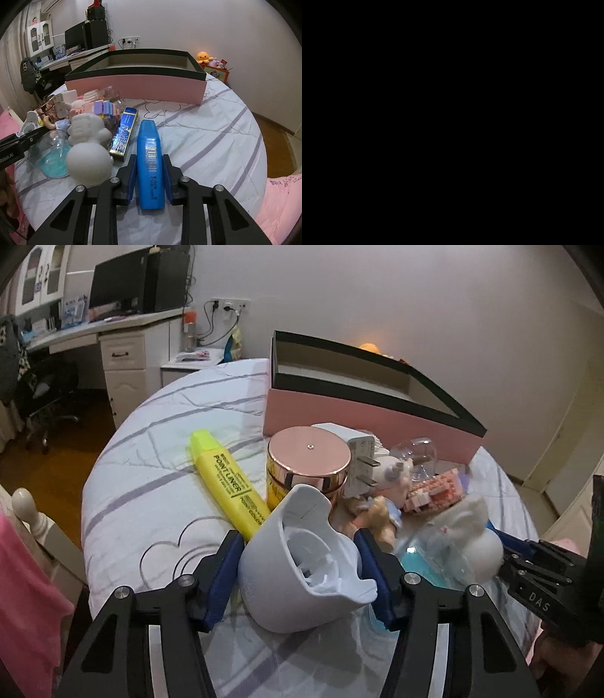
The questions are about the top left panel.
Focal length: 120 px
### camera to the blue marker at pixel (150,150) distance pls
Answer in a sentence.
I'd estimate 11.1 centimetres.

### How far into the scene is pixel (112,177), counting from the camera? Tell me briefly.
Around 7.7 centimetres.

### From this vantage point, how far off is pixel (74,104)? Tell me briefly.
About 14.3 centimetres from the camera.

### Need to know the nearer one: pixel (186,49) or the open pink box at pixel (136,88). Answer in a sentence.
The open pink box at pixel (136,88) is closer to the camera.

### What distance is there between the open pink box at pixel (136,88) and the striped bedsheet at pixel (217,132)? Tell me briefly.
~14.8 centimetres

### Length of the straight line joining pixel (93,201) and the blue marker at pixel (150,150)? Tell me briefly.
About 6.9 centimetres.

